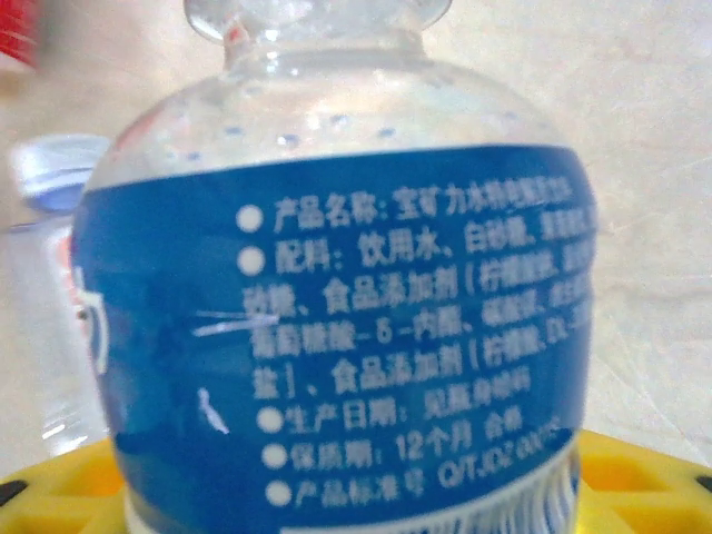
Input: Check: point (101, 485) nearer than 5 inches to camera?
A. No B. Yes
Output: B. Yes
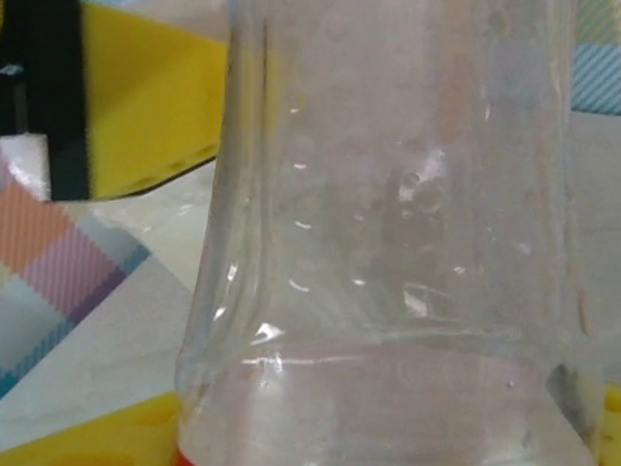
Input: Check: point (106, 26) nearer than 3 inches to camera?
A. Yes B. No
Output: B. No
